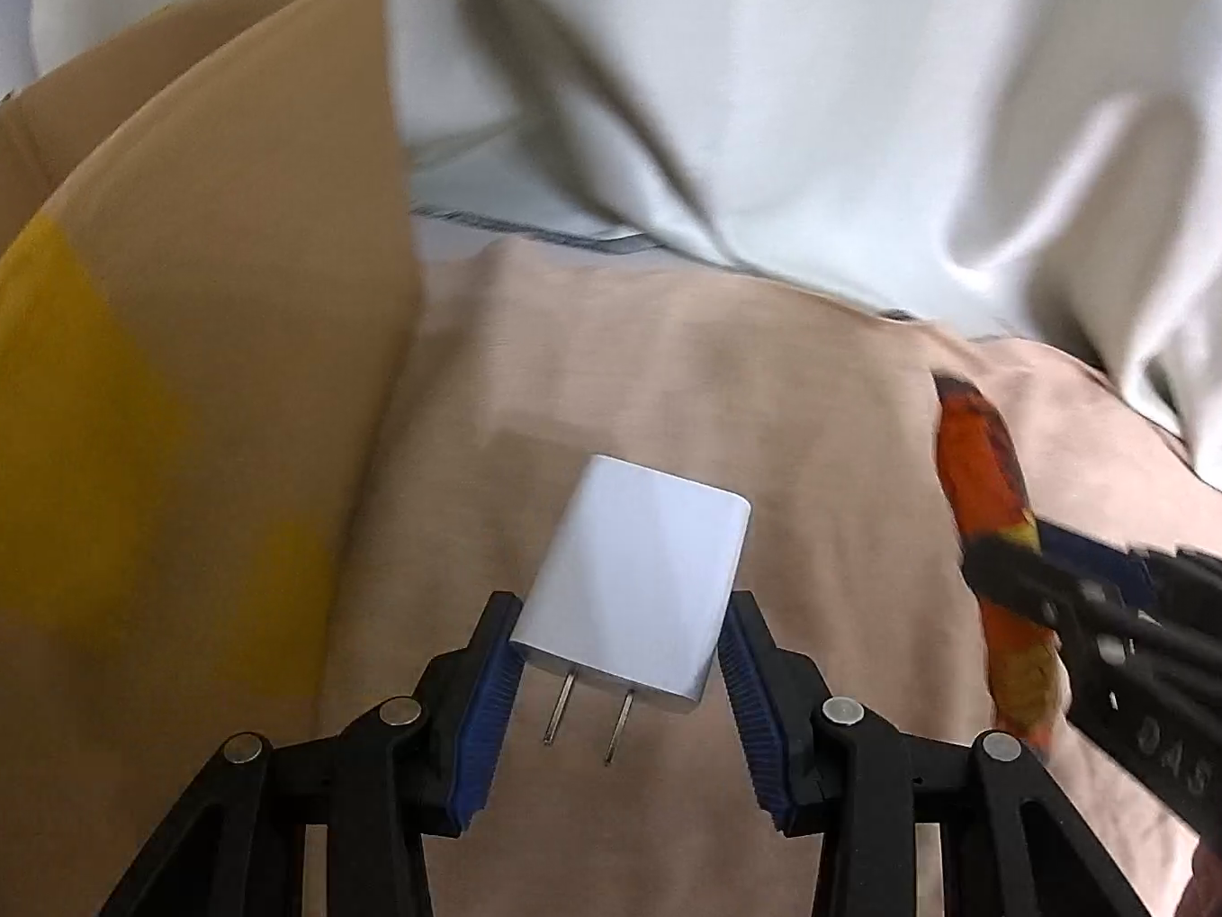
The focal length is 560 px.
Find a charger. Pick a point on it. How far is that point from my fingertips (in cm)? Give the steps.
Where the fingertips would meet: pixel (617, 601), depth ~ 13.1 cm
Charger: pixel (628, 596), depth ~ 9.7 cm
Forward = object depth - fingertip depth = 9.7 - 13.1 = -3.4 cm
Right of the fingertips ~ 0.2 cm
Down from the fingertips ~ -1.0 cm
Distance = sqrt(forward**2 + right**2 + down**2) = sqrt((-3.4)**2 + 0.2**2 + (-1.0)**2) = 3.5 cm
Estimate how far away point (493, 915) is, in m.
0.14
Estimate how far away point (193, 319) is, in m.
0.08
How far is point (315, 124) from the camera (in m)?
0.10
